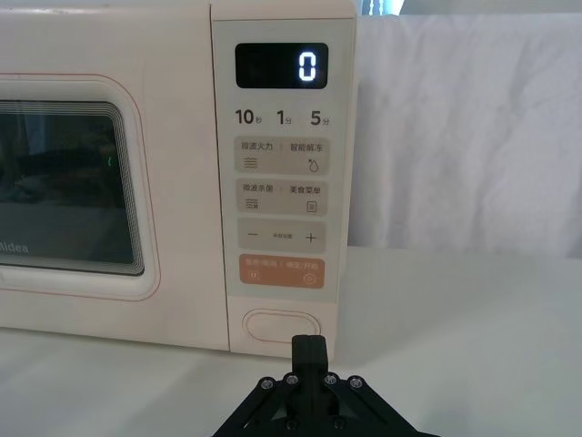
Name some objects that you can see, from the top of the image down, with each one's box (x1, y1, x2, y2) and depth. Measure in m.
- white microwave oven: [0, 0, 356, 356], 0.235 m
- white curtain: [349, 15, 582, 258], 0.513 m

